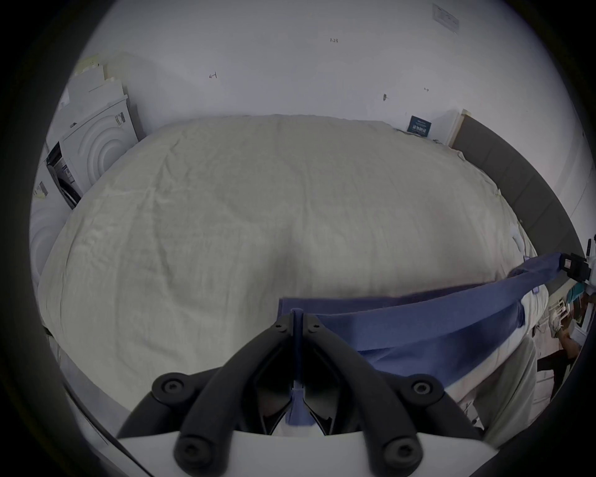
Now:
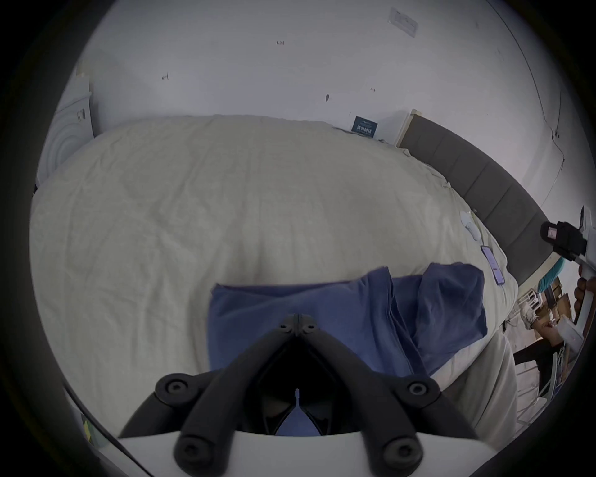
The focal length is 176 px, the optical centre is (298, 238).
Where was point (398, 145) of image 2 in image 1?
[450, 146]
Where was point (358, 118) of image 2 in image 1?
[413, 118]
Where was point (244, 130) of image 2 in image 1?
[323, 138]
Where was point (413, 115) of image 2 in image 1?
[464, 116]
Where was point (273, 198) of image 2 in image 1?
[391, 226]
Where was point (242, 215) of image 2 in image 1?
[375, 244]
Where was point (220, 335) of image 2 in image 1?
[394, 347]
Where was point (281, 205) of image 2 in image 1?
[398, 233]
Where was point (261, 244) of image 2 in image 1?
[396, 271]
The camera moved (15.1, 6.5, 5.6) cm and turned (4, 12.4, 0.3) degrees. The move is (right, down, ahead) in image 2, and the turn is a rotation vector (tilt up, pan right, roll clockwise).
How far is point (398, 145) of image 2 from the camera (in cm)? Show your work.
Match in image 1: (450, 146)
Lens distortion: too large to triangulate
Estimated depth ≈ 100.2 cm
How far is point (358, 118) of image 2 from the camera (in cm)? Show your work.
Match in image 1: (413, 118)
Lens distortion: too large to triangulate
Estimated depth ≈ 92.9 cm
